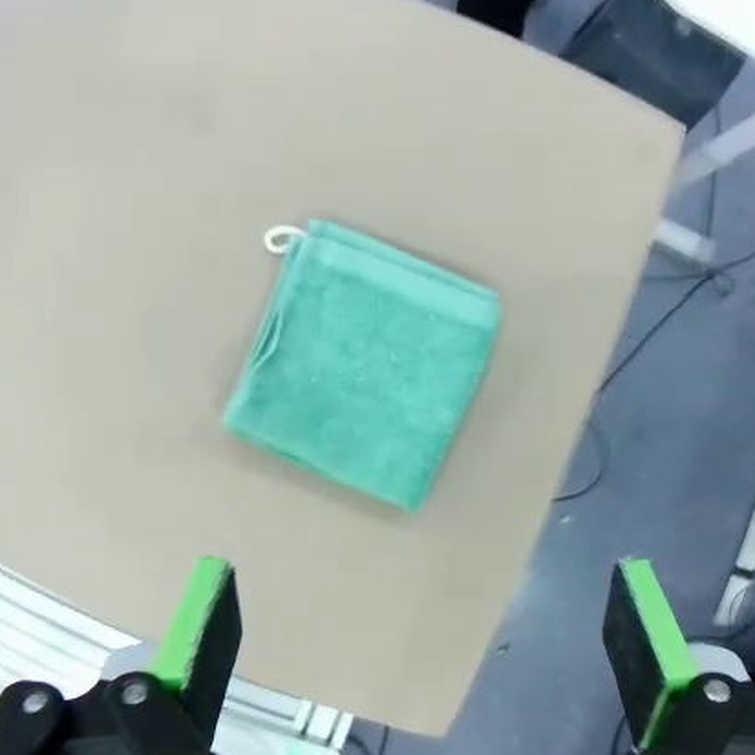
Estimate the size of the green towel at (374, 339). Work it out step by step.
Physical span ≈ 17.8 cm
Opposite edges: (318, 471), (410, 256)
Span in pixels = √((410 − 318)² + (471 − 256)²) = 234 px
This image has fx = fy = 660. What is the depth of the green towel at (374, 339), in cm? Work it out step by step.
Distance from the camera = focal length × physical span ÷ span in pixels = 660 × 17.8 ÷ 234 = 50.2 cm
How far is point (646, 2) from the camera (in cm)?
103.5
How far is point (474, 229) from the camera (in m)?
0.531
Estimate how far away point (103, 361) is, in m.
0.494
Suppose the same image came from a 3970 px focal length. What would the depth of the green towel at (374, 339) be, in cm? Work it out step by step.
Distance from the camera = focal length × physical span ÷ span in pixels = 3970 × 17.8 ÷ 234 = 302.0 cm
